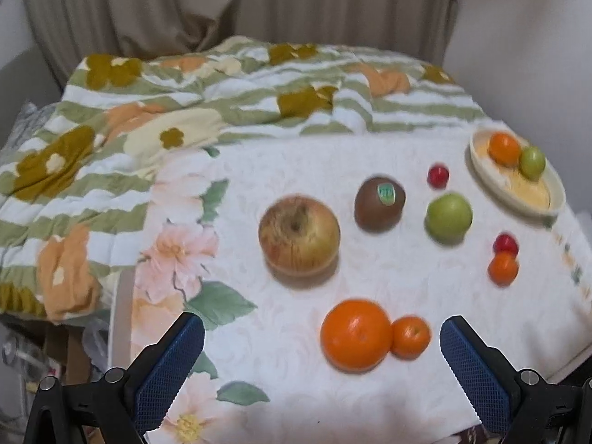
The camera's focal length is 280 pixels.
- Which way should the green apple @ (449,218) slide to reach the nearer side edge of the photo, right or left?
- Right.
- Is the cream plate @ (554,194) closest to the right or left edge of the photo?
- Right.
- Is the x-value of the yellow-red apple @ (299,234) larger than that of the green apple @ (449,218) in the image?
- No.
